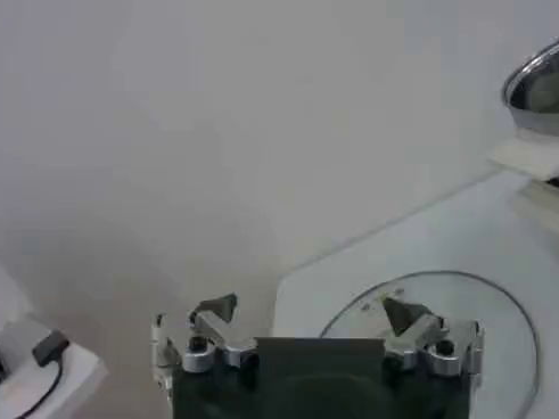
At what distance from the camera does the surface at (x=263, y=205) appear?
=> 28.6 inches.
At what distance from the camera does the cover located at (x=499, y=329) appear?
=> 16.4 inches.
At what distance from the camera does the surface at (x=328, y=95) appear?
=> 24.9 inches.
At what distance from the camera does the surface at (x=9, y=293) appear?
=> 34.0 inches.
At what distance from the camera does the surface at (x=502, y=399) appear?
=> 14.0 inches.
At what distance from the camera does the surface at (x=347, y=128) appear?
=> 25.7 inches.
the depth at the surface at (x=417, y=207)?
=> 27.7 inches.
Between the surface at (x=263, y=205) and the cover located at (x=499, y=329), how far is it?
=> 17.4 inches.
